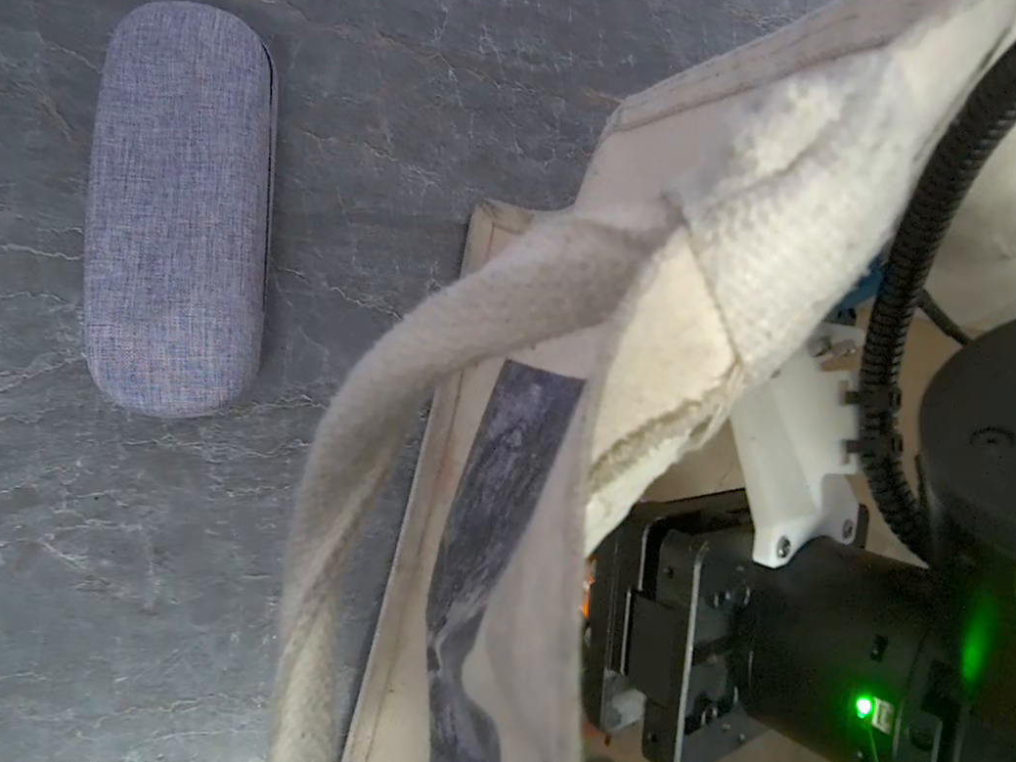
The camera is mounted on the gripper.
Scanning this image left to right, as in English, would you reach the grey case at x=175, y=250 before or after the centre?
Before
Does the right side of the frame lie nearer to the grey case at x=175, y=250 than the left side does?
No
